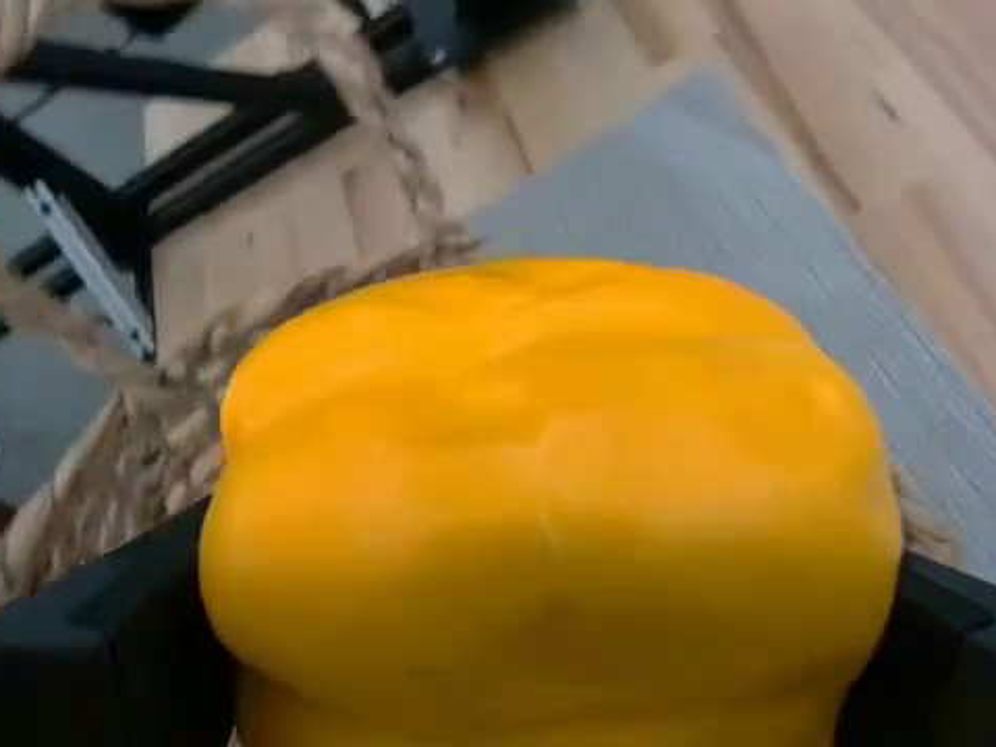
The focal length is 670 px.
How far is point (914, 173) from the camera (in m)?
0.340
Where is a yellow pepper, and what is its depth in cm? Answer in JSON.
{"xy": [552, 538], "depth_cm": 5.7}
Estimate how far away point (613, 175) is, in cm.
41.7
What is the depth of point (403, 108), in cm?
52.0
